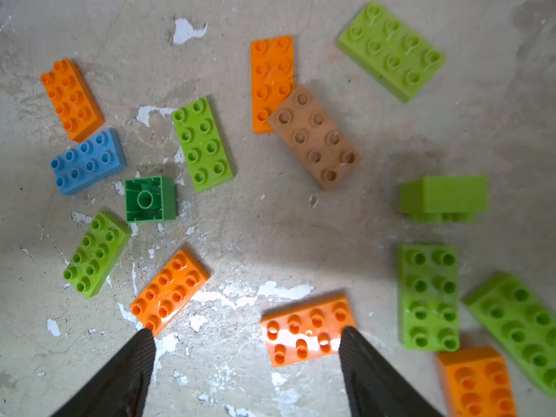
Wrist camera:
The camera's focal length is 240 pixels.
left or right from the jaws to the tipped lime brick located at [443, 196]: Right.
fingertips to the blue brick located at [89, 162]: 18.6 centimeters.
the dark green square target offset from the fingertips: Left by 7.7 centimeters, up by 1.1 centimeters, forward by 10.7 centimeters.
the tan brick located at [313, 137] separation from fingertips: 12.3 centimeters.
the tipped lime brick located at [443, 196] forward distance from tips along the tool axis: 5.9 centimeters.
